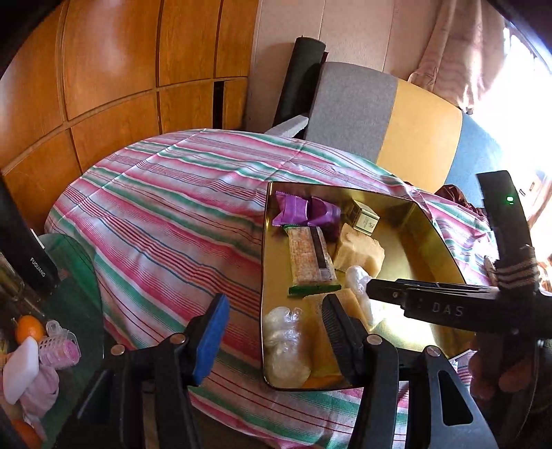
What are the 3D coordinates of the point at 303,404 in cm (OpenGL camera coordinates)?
(2.6, -14.9, -15.1)

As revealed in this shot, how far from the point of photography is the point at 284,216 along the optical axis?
0.296 metres

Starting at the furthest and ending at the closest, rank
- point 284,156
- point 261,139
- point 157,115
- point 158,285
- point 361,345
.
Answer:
point 157,115
point 261,139
point 284,156
point 158,285
point 361,345

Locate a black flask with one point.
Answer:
(31, 263)

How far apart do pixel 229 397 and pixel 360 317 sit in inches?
5.50

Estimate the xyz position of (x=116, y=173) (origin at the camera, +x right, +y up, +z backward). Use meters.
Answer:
(-0.390, 0.168, -0.395)

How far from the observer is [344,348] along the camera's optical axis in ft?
0.245

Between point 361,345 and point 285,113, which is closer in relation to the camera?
point 361,345

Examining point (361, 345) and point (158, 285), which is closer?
point (361, 345)

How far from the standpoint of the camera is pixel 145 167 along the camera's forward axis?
418mm

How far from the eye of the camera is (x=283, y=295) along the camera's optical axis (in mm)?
234

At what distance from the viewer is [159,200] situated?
0.331 meters

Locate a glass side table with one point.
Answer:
(72, 276)

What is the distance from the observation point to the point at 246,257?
26.8 cm

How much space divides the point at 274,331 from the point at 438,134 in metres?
1.098

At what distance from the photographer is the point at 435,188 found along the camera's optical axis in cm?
81.2

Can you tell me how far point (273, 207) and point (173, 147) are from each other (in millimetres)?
396

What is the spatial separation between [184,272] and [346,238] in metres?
0.208

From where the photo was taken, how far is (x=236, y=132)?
0.569 meters
